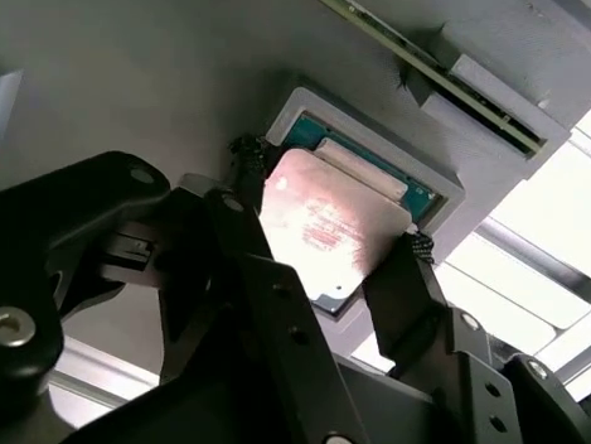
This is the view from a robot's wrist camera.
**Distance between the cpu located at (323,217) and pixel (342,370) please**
2.5 in

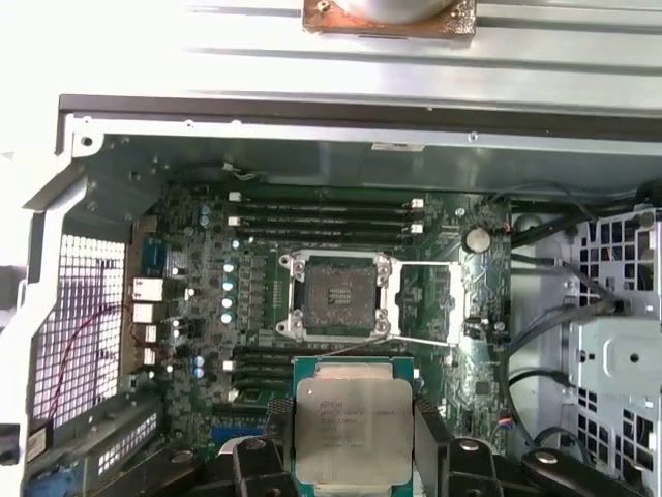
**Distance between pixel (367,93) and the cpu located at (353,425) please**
12.1 in

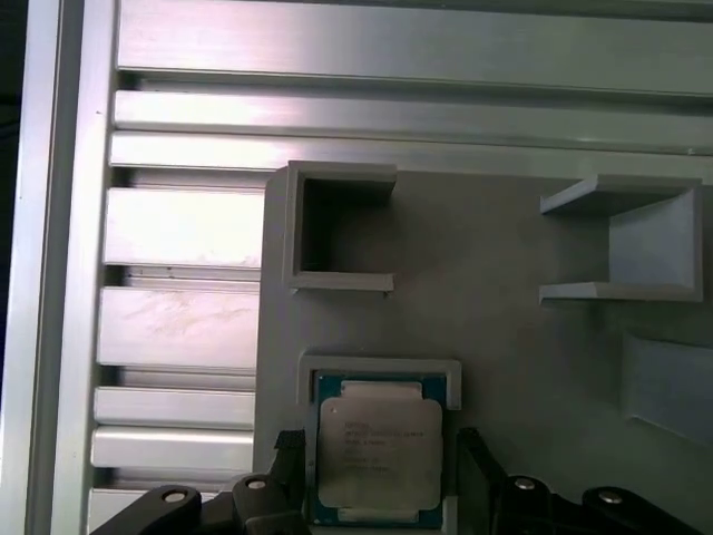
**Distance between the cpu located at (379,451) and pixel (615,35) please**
7.5 in

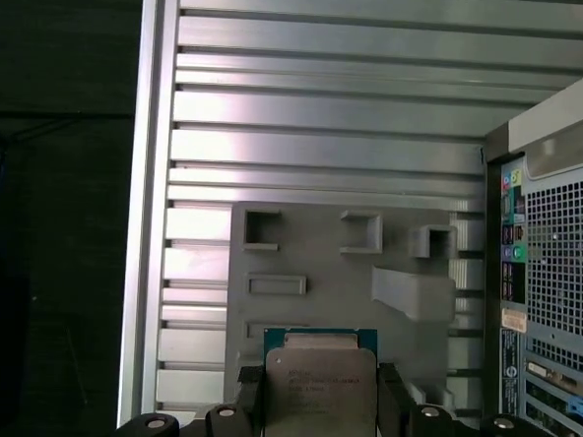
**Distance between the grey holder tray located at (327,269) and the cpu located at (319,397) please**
9.4 in

